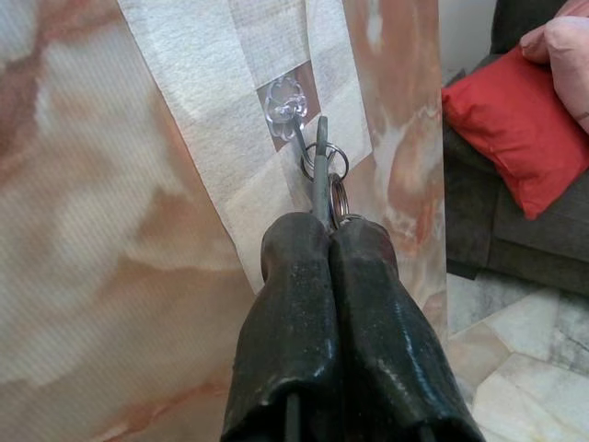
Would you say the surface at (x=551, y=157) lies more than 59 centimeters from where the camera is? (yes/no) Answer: Yes.
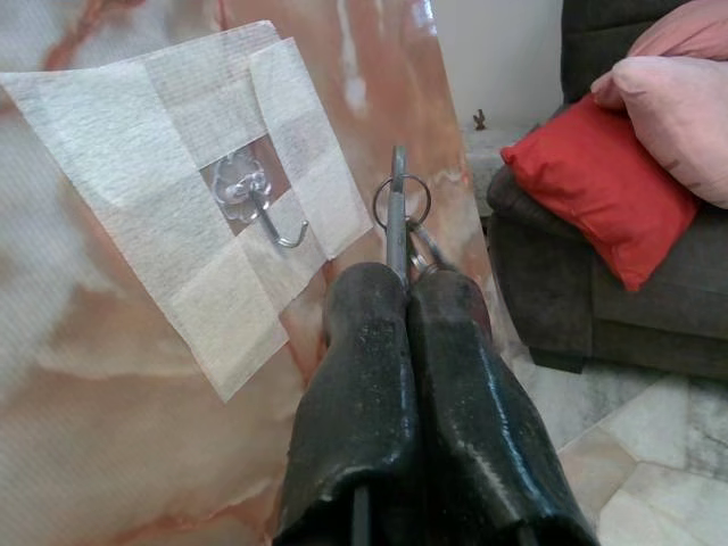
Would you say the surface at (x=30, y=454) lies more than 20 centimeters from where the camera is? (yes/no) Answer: No.
